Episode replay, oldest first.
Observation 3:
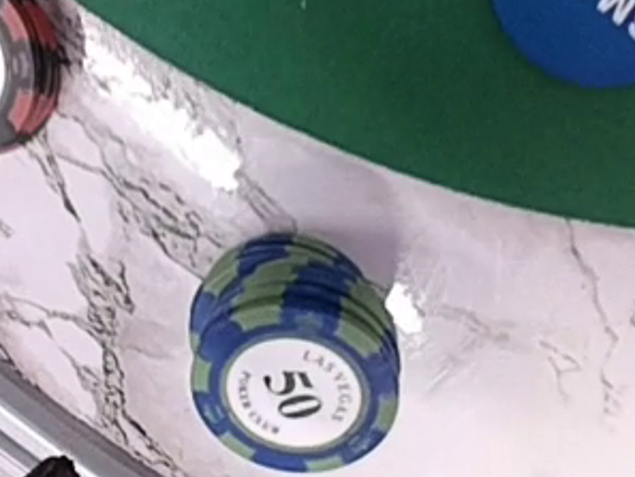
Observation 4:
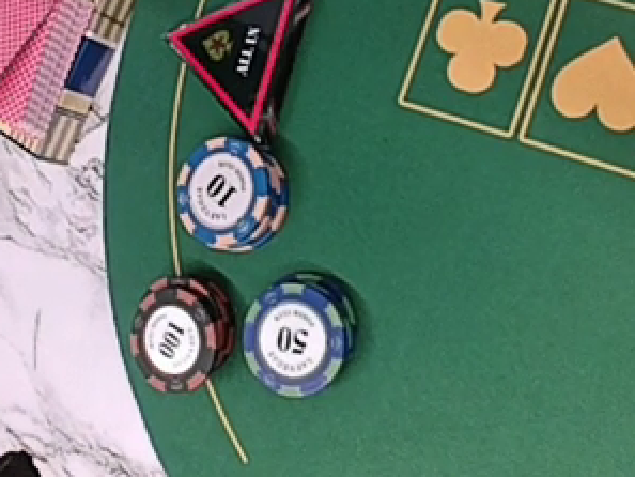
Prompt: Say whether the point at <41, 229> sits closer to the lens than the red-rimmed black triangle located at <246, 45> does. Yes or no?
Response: No

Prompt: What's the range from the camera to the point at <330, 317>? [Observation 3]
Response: ~13 centimetres

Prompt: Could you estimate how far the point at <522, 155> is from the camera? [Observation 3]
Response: ~15 centimetres

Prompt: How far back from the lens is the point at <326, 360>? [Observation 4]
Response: ~25 centimetres

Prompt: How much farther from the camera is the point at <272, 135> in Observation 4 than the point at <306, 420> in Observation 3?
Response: 13 centimetres

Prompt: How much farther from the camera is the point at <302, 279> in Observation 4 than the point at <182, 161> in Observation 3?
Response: 10 centimetres

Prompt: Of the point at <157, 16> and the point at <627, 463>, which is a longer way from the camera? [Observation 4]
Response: The point at <157, 16>

